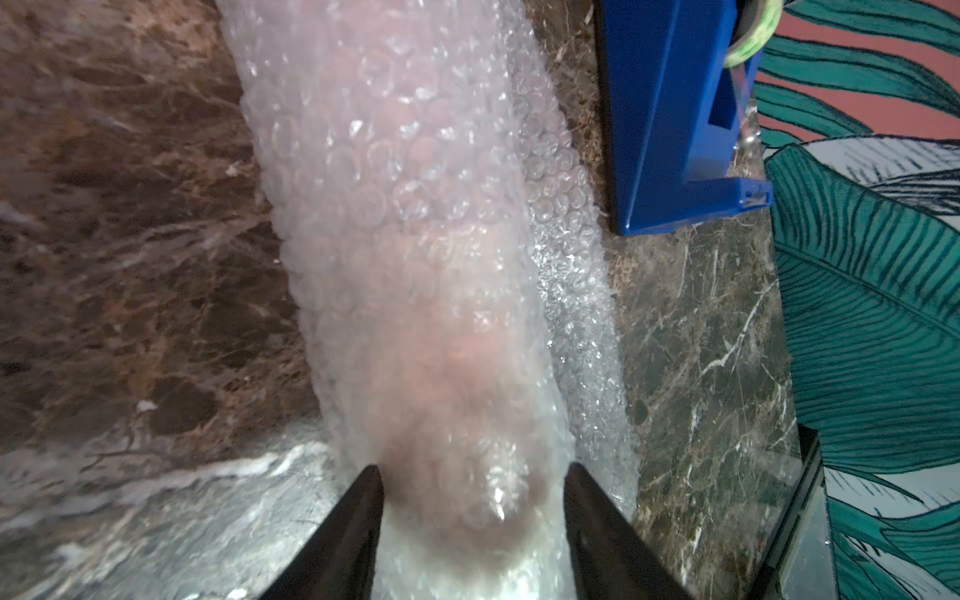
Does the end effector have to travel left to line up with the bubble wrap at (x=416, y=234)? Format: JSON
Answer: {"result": true}
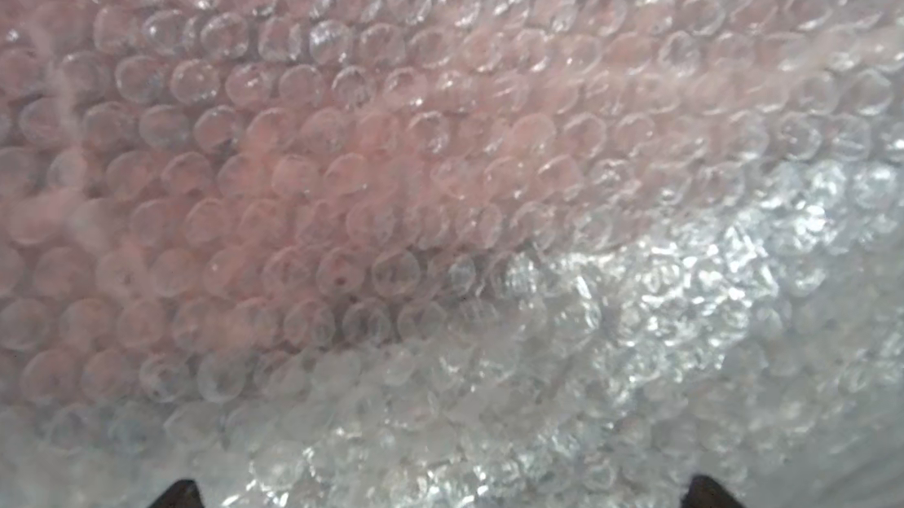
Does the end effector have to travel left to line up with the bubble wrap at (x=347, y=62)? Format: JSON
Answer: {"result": true}
